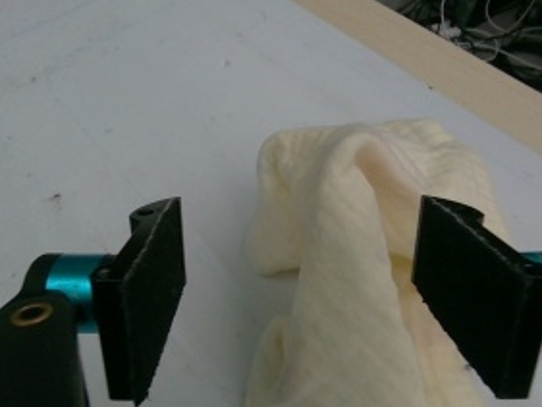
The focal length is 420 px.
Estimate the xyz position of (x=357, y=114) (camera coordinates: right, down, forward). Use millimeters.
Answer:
(59, -60, 289)

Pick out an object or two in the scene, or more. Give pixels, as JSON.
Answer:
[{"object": "cloth", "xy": [350, 278]}]

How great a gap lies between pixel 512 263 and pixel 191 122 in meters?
0.24

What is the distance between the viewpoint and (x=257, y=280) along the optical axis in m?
0.22

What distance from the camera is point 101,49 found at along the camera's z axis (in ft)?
1.07

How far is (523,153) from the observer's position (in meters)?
0.27

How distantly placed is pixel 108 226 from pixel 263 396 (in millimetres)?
127

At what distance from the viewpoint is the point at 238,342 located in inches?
7.95

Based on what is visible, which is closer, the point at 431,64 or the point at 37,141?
the point at 37,141

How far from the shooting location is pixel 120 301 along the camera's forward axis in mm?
67

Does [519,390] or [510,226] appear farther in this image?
[510,226]

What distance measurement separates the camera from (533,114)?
0.965 feet

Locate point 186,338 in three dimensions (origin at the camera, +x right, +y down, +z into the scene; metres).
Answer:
(-0.042, 0.066, 0.203)

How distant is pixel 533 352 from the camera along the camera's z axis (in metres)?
0.07

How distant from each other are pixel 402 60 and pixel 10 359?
328mm

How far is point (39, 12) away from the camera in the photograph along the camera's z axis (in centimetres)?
35.3

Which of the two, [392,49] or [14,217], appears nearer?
[14,217]

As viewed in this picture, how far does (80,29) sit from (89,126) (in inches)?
4.46
